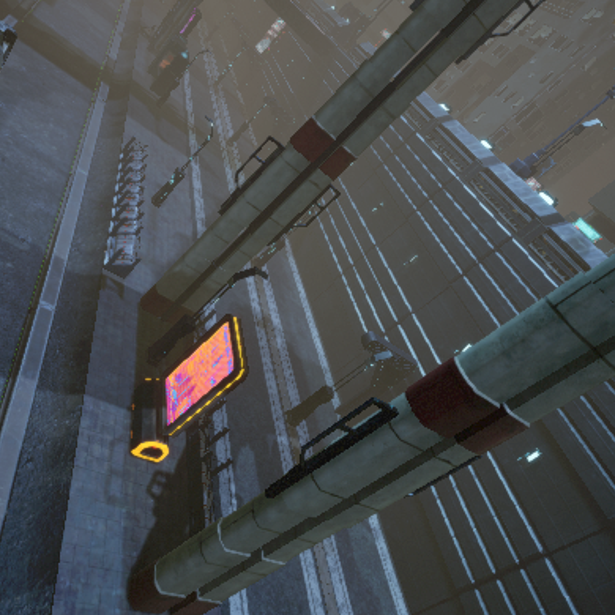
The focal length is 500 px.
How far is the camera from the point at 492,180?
28.1m

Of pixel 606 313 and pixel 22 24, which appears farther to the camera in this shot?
pixel 22 24

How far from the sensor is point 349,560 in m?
20.6

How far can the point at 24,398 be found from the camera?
14.2 metres

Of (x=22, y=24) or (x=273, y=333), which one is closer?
(x=273, y=333)

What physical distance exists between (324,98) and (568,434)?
35241mm

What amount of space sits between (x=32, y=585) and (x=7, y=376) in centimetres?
618

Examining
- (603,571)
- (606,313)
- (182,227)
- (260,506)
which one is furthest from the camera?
(182,227)

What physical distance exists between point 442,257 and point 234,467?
15609mm

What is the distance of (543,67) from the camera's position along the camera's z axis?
4798 cm

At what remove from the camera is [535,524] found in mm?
19795

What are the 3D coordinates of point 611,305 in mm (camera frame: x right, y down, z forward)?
(4442, -82, 8113)

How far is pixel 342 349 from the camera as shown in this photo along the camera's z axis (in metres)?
30.0

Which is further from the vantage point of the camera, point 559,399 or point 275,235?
point 275,235

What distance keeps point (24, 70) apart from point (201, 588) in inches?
1148

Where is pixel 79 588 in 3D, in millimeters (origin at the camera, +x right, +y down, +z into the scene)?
(-5528, 6723, 12101)

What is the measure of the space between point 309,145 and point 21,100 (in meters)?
18.6

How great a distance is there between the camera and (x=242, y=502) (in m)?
18.0

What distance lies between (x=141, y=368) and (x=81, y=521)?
6.11m

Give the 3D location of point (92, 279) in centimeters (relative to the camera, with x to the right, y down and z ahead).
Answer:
(-883, -115, 1966)

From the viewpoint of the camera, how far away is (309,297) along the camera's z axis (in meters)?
34.2

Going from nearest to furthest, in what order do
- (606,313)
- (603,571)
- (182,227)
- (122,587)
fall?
(606,313)
(122,587)
(603,571)
(182,227)

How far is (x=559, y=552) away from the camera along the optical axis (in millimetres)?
18972
